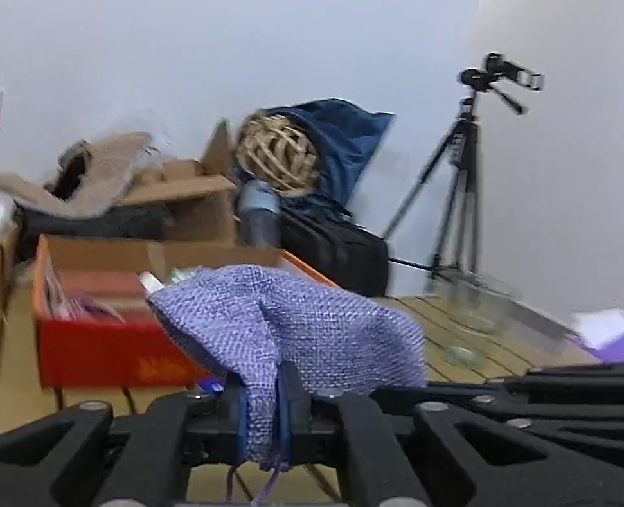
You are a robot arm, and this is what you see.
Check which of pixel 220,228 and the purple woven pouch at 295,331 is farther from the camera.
I think pixel 220,228.
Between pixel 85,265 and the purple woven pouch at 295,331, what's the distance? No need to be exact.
About 0.47 m, straight-line.
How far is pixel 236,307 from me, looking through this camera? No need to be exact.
It's about 0.15 m away.
